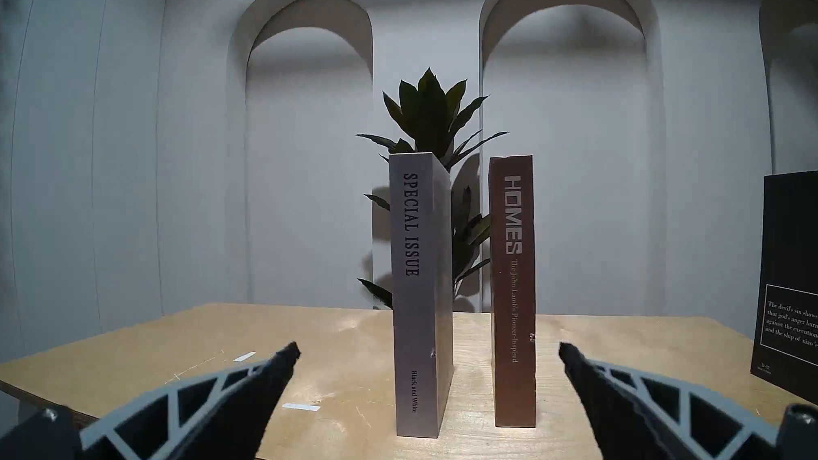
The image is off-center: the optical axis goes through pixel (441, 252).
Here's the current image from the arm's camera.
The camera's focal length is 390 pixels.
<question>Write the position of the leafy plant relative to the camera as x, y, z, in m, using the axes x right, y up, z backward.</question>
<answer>[-0.020, 0.511, -1.440]</answer>
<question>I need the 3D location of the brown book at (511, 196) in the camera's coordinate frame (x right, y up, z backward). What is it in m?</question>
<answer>[0.074, 0.052, -0.374]</answer>
